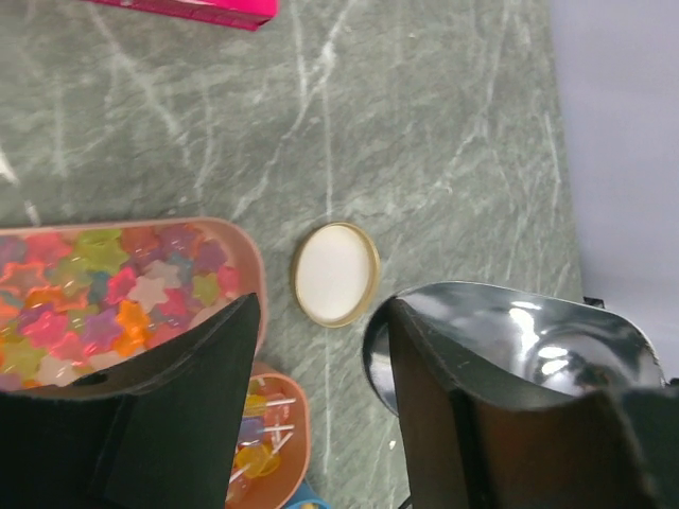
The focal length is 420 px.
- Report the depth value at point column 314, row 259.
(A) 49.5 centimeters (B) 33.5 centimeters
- B
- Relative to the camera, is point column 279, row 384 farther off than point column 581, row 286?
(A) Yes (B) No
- B
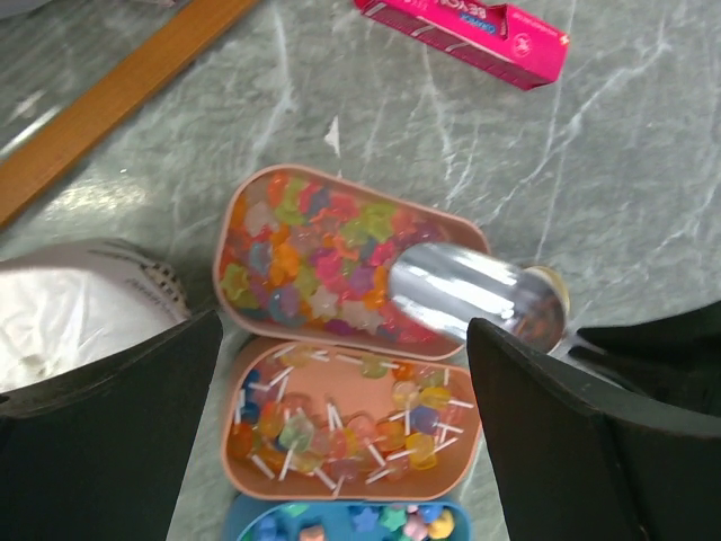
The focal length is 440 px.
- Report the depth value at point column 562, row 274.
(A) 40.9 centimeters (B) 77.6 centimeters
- A
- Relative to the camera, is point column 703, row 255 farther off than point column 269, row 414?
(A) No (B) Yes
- B
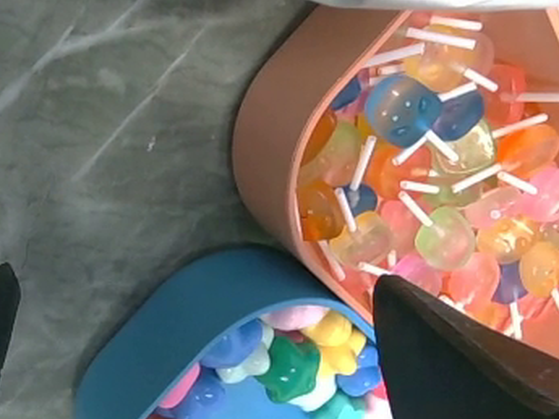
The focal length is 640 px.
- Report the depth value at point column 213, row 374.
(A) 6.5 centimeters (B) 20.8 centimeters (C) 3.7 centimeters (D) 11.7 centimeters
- B
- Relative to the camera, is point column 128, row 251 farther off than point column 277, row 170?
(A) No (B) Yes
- B
